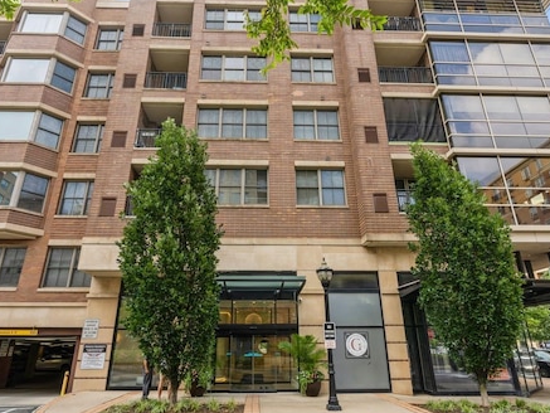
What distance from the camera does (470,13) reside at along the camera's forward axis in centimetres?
1966

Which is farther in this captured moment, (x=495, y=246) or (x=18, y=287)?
(x=18, y=287)

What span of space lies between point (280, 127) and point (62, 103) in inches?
488

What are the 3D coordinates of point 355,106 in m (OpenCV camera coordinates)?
(3.86, -4.83, 17.36)

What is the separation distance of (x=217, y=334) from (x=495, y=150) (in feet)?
47.2

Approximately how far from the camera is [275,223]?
15695 mm

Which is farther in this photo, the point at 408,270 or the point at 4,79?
the point at 4,79

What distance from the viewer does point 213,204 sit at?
11.8m

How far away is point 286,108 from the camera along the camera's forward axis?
17854 mm

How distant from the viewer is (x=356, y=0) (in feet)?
64.9

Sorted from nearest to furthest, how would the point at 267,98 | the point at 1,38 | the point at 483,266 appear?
the point at 483,266 → the point at 267,98 → the point at 1,38

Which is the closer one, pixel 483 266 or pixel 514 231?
pixel 483 266

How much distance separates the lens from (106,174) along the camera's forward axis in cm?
1618

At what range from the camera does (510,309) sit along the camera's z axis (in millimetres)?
10421

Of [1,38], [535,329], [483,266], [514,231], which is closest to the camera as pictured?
[483,266]

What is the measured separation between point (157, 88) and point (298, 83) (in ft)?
23.8

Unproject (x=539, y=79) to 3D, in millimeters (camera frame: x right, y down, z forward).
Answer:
(13050, -6272, 18028)

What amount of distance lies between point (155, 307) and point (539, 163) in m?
17.2

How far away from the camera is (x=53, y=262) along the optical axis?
17481 mm

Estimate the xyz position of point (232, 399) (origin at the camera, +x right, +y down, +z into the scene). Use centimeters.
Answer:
(-137, 612, 1156)

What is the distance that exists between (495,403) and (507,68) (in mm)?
15556

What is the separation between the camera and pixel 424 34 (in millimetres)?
18797

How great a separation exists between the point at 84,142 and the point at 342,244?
14.8 m
